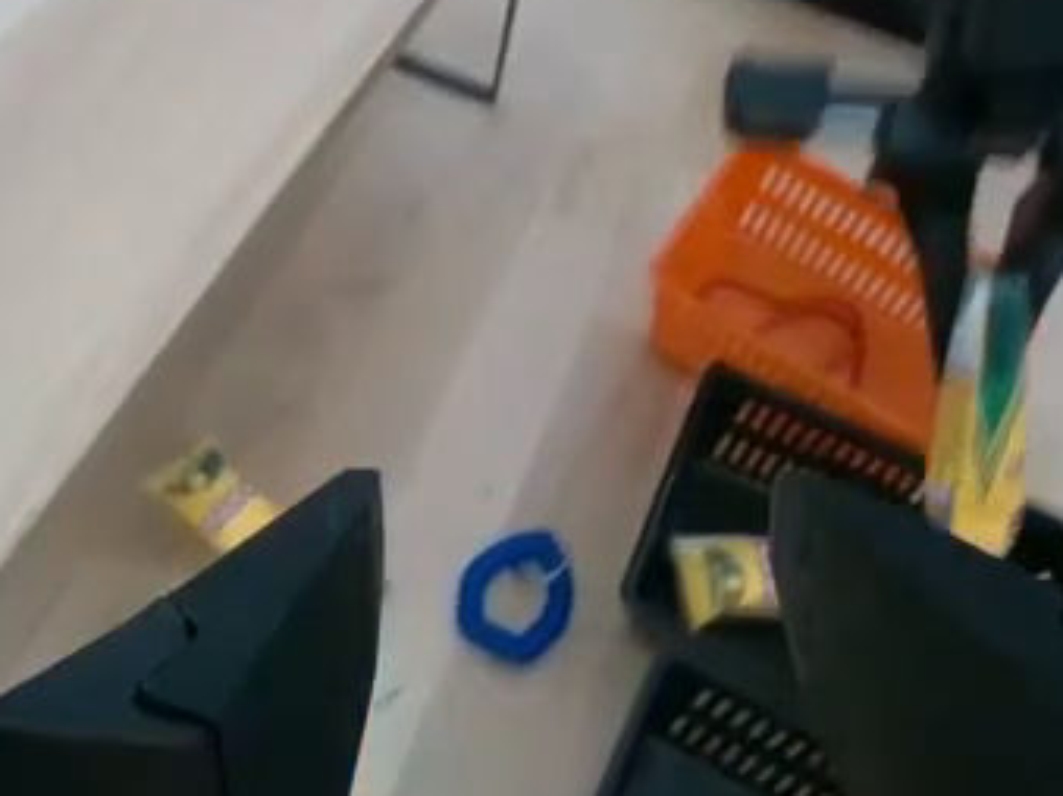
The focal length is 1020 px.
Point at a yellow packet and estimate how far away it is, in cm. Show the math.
Position in the image: (719, 562)
Opposite edges: (720, 538), (729, 615)
Apparent size = √((729 − 720)² + (615 − 538)²) = 78 px
Physical size ≈ 3.0 cm
Distance from the camera = focal length × physical size / apparent size = 1020 × 3.0 / 78 = 39.2 cm
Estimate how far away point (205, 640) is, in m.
0.07
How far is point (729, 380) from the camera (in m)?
0.41
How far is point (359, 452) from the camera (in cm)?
42.1
